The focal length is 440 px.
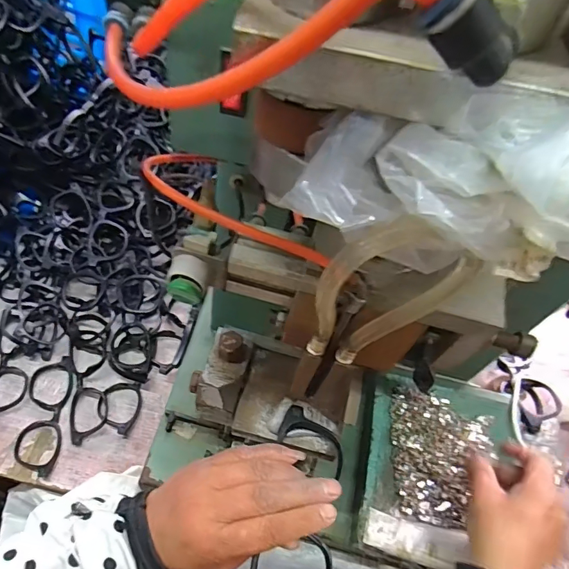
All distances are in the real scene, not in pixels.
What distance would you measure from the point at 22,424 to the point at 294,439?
33.1 centimetres

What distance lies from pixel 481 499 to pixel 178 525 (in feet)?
0.837

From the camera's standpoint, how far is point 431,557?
37.4cm

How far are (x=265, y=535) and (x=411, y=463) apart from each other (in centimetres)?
24.0

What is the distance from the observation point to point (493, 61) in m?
0.118

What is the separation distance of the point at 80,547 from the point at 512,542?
1.030 ft

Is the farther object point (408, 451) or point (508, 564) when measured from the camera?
point (408, 451)

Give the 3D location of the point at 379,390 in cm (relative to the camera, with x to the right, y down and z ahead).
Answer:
(9.6, 11.6, 46.7)

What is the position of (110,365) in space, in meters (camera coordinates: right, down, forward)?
(-0.209, 0.101, 0.497)

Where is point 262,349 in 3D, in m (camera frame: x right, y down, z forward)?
(-0.020, 0.055, 0.346)

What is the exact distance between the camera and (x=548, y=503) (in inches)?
13.55

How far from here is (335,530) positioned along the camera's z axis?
399mm

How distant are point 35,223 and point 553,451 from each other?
0.691 m

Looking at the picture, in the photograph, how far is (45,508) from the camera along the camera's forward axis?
27.8 centimetres

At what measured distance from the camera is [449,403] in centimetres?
48.1

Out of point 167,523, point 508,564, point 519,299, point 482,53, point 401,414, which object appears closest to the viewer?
point 482,53

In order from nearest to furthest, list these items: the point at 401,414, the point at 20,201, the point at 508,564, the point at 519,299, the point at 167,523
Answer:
the point at 167,523 < the point at 508,564 < the point at 519,299 < the point at 401,414 < the point at 20,201

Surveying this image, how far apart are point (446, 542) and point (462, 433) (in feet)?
0.372

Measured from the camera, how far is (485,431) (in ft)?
1.543

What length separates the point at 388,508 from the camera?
0.401 meters

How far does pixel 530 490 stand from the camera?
355 millimetres

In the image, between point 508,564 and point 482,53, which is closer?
point 482,53

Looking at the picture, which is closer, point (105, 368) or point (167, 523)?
point (167, 523)
